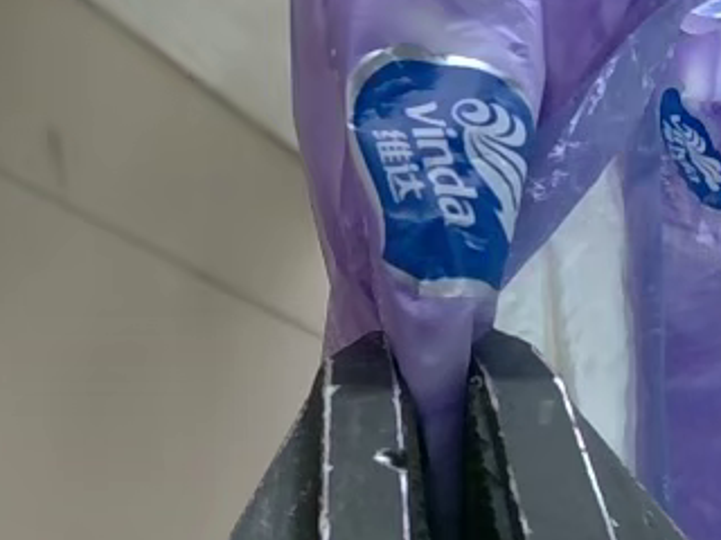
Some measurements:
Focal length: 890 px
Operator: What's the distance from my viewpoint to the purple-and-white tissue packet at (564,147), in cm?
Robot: Somewhere near 12.2 cm.
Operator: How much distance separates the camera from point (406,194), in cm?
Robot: Point (406,194) sits about 9.0 cm away.
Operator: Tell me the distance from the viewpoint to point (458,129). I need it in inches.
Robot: Estimated at 3.8 in.
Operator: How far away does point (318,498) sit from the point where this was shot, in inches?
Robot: About 2.7 in from the camera.
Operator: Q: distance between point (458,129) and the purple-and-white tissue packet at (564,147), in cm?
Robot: I'd say 3.1 cm.
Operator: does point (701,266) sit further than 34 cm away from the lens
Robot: No
